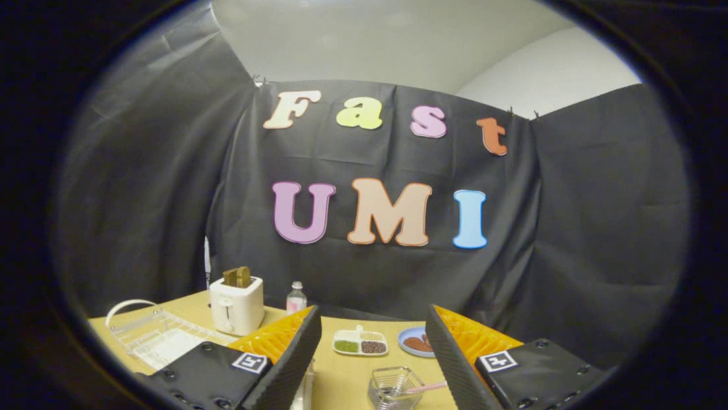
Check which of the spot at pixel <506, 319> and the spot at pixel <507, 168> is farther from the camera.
the spot at pixel <507, 168>

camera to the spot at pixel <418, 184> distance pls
~40.1 inches

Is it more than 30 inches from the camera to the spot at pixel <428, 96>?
yes

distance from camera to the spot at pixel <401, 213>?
~39.1 inches

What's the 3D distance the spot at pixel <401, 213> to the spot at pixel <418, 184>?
~7.3 inches

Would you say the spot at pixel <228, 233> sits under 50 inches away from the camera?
yes

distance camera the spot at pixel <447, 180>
~40.6 inches

